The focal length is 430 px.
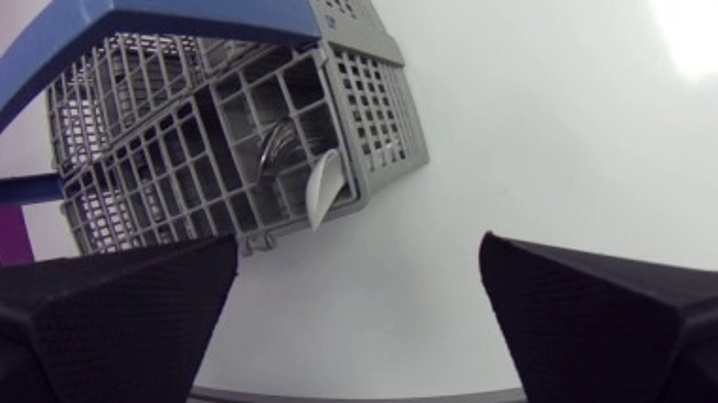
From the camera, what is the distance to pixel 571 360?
6.8 cm

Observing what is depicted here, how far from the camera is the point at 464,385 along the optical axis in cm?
29.1

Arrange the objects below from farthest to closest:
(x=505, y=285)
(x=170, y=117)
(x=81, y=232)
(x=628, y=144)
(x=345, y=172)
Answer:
(x=81, y=232) > (x=628, y=144) > (x=170, y=117) > (x=345, y=172) > (x=505, y=285)

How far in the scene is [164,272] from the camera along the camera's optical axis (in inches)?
2.48

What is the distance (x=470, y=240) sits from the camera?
0.879ft

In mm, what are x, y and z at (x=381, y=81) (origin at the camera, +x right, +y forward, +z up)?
(12, 217, 62)

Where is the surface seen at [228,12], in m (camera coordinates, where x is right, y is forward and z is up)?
(-0.038, 0.112, 0.054)

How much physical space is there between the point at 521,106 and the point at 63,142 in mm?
299

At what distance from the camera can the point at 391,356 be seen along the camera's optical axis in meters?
0.310

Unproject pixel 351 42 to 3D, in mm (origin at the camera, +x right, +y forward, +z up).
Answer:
(-3, 180, 70)

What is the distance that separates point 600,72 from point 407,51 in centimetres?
12.1

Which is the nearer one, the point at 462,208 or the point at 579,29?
the point at 579,29

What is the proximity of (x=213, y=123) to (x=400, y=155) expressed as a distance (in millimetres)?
95

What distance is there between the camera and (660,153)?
21.0 cm

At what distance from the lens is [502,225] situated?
25.8cm

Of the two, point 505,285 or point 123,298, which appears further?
point 505,285

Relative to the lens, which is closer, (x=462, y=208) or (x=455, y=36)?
(x=455, y=36)

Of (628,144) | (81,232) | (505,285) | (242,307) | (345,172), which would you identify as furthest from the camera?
(242,307)

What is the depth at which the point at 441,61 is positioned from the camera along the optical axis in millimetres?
251

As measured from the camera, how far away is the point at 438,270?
281 millimetres

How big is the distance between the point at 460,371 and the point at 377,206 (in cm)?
13.7

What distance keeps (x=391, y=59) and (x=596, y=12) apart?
12.9 cm
